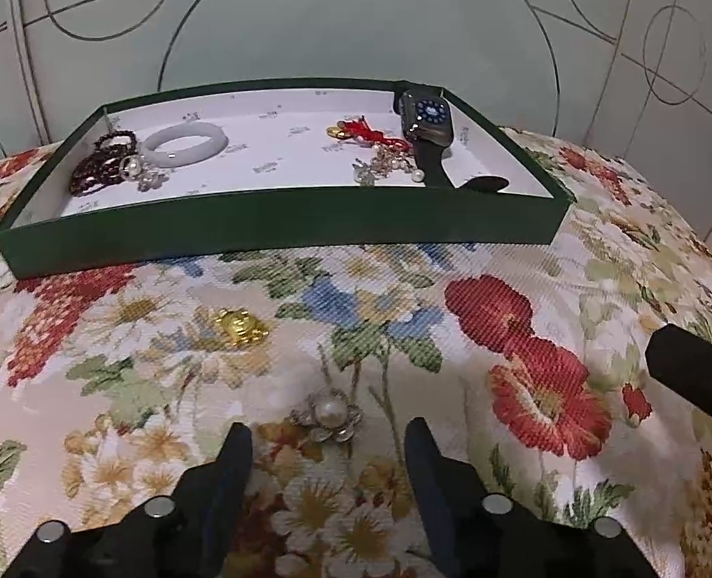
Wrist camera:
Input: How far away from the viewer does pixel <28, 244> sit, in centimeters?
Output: 14.6 centimetres
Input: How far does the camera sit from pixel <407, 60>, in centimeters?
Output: 37.3 centimetres
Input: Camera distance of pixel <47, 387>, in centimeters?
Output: 12.0 centimetres
